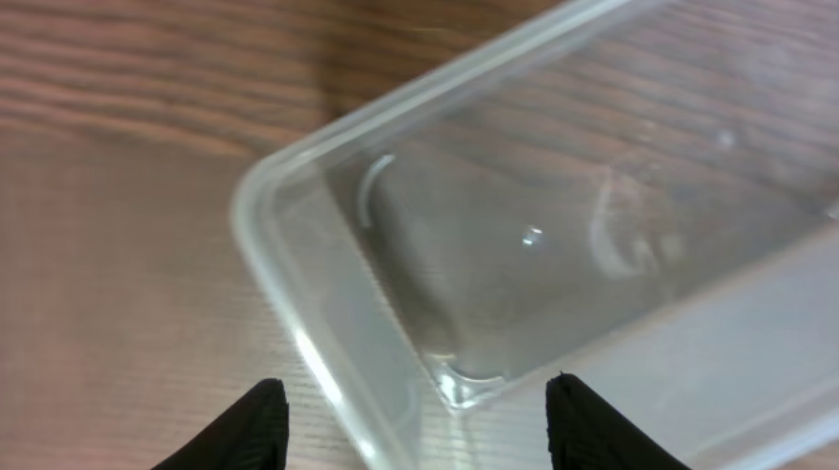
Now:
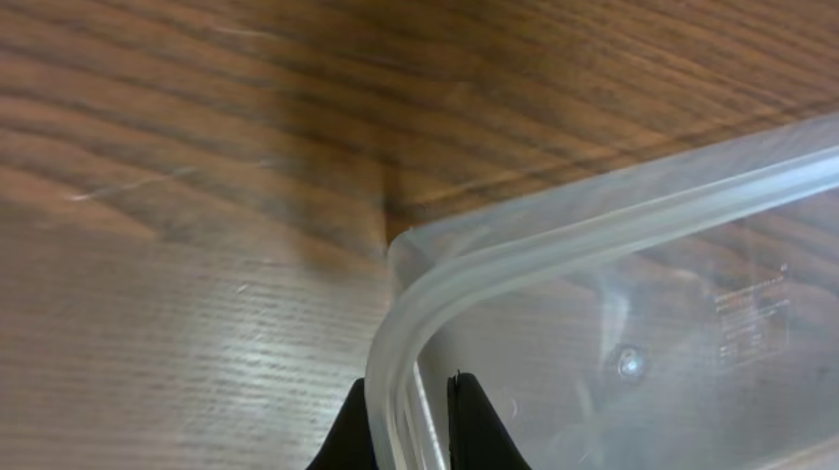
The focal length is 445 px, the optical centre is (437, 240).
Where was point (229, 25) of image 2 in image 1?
[415, 26]
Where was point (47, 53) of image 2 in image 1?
[313, 57]
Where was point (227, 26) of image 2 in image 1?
[413, 27]
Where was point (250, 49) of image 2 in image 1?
[428, 41]
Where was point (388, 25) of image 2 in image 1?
[513, 14]
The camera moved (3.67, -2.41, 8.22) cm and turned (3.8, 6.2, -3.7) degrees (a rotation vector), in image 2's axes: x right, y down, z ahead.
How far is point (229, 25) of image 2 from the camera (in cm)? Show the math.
In image 1: (415, 26)
Lens distortion: small
Without the rotation = (415, 26) rotated by (-3.8, -6.2, 3.7) degrees = (380, 57)
Parallax in x = 380 - 229 = 151 px
Pixels from centre = 380 - 437 = -57 px
Depth = (focal length · move right - pixels from centre · move ahead) / parallax = (445 · 3.67 - (-57) · 8.22) / 151 = (1633.15 - (-468.54)) / 151 = 2101.69 / 151 = 13.9 cm
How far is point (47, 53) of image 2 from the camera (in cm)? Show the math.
In image 1: (313, 57)
Lens distortion: small
Without the rotation = (313, 57) rotated by (-3.8, -6.2, 3.7) degrees = (275, 76)
Parallax in x = 275 - 47 = 228 px
Pixels from centre = 275 - 437 = -162 px
Depth = (focal length · move right - pixels from centre · move ahead) / parallax = (445 · 3.67 - (-162) · 8.22) / 228 = (1633.15 - (-1331.64)) / 228 = 2964.79 / 228 = 13.0 cm
